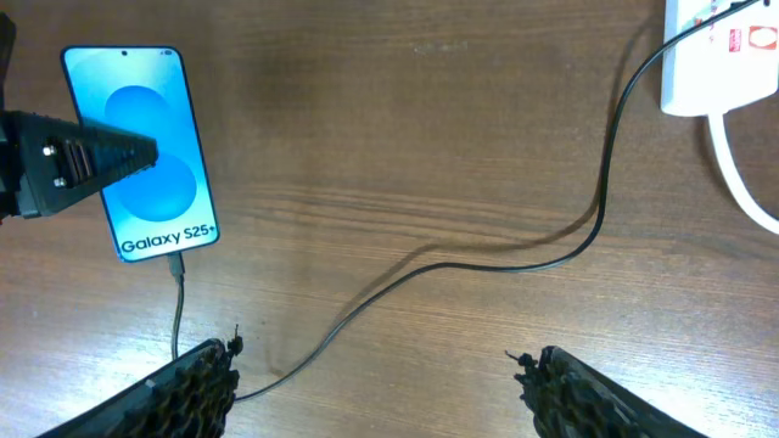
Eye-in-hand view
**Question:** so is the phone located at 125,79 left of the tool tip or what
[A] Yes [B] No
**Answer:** A

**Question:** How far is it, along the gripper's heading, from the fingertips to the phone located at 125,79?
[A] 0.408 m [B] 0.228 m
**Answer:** B

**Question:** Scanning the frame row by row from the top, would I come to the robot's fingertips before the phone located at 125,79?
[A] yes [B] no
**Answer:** B

